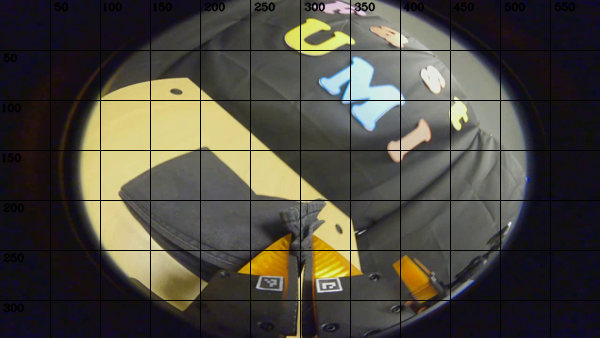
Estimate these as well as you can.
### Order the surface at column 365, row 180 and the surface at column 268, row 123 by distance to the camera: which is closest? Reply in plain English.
The surface at column 268, row 123, I think.

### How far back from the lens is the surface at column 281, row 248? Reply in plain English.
Estimated at 10.8 centimeters.

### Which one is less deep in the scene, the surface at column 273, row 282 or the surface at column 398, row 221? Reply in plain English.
It looks like the surface at column 273, row 282 is nearer.

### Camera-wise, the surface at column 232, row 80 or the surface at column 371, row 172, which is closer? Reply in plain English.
The surface at column 232, row 80, by the look of it.

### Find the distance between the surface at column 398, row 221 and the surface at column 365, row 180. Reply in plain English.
Roughly 50.7 centimeters.

